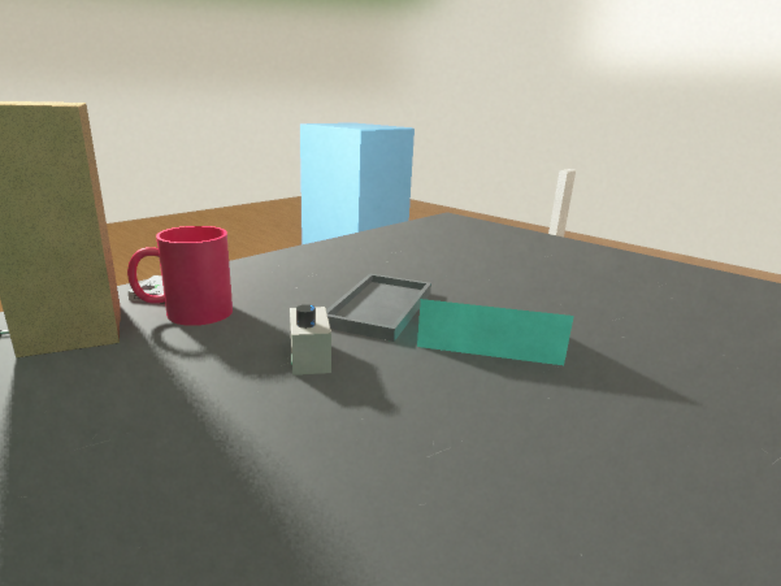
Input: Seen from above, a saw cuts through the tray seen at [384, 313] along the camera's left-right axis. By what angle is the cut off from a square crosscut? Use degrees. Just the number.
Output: 18
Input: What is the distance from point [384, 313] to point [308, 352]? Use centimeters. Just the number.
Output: 16.6
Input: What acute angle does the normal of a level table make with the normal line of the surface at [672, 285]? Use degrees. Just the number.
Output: 0
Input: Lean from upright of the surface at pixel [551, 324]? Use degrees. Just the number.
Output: 0
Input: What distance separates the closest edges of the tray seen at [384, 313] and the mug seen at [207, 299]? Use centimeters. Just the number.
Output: 12.0
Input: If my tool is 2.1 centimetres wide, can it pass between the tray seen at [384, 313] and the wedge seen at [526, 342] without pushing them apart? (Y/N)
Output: N
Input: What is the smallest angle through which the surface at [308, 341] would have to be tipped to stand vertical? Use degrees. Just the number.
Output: 2
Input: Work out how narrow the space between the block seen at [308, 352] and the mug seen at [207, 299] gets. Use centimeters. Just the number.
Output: 11.1
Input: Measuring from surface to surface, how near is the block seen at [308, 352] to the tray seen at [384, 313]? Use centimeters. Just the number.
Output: 3.6
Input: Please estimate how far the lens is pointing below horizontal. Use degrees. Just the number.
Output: 21
